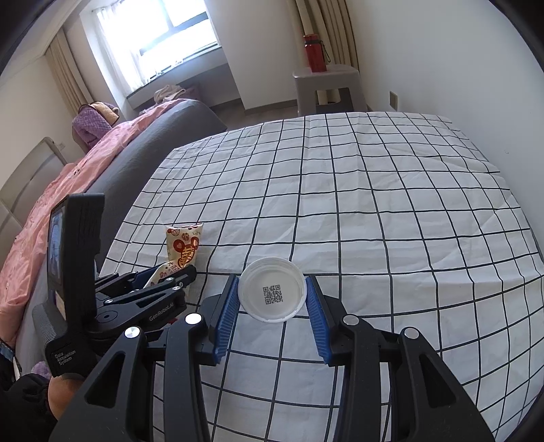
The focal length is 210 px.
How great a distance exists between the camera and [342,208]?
0.752ft

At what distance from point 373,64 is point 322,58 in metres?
0.545

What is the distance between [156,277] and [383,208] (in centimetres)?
26.4

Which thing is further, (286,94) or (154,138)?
(286,94)

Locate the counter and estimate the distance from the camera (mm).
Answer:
(374, 204), 222 mm

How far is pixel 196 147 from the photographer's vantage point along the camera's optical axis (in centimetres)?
45.6

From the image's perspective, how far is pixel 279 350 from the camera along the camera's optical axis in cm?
15.4

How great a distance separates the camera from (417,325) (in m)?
0.130

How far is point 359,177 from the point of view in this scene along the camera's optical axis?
10.02 inches

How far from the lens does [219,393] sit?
0.136m

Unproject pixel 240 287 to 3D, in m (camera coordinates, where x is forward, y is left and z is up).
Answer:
(0.124, 0.020, -0.037)

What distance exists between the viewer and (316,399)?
11.9cm

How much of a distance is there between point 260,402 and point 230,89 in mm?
2479

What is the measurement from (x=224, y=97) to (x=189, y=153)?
2.055 m

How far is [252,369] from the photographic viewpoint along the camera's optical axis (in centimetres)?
14.7

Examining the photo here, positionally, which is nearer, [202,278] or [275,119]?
[202,278]

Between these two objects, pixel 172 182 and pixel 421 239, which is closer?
pixel 421 239

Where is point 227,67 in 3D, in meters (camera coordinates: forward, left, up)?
(1.690, 0.474, 1.689)

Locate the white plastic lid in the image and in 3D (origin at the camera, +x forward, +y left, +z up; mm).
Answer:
[270, 293], at (120, 1, -39)
